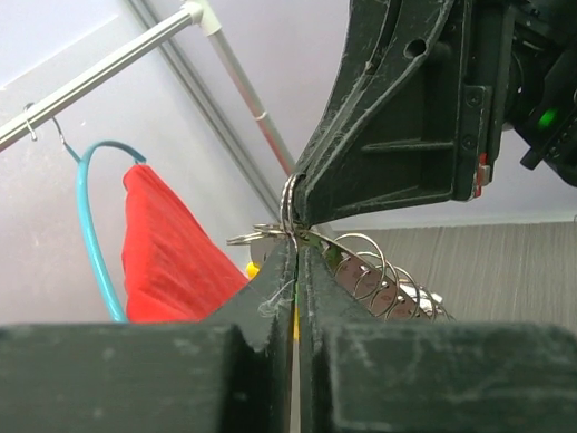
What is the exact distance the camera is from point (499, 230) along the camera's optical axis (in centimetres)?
73.6

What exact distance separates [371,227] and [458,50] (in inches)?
29.54

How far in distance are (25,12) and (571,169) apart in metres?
0.76

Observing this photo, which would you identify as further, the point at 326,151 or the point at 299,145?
the point at 299,145

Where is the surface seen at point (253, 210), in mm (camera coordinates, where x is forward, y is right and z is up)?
(1032, -82, 15)

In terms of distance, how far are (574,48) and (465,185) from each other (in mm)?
114

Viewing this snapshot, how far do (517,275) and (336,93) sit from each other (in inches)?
23.74

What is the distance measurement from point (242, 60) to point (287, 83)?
0.10 meters

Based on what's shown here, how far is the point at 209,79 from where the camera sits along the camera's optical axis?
0.88m

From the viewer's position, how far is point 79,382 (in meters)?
0.03

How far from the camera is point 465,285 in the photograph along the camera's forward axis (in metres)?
0.69

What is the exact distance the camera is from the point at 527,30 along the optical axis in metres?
0.22

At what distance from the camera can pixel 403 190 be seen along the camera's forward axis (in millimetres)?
184

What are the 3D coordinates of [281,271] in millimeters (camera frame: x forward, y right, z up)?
(113, -2, -14)

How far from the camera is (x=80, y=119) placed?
72.0 cm

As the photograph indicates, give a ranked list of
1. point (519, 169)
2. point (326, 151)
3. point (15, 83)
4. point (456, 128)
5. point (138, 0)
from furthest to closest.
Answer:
point (138, 0) > point (519, 169) > point (15, 83) > point (456, 128) > point (326, 151)

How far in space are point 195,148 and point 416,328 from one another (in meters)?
0.90

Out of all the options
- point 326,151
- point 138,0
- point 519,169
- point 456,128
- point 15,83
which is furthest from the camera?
point 138,0

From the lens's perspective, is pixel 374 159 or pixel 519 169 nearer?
pixel 374 159

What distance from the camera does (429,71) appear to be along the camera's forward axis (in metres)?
0.18

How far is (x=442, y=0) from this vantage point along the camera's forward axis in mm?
160

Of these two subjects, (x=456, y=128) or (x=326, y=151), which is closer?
(x=326, y=151)

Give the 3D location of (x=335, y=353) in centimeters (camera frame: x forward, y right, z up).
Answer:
(3.5, 0.4, -1.1)
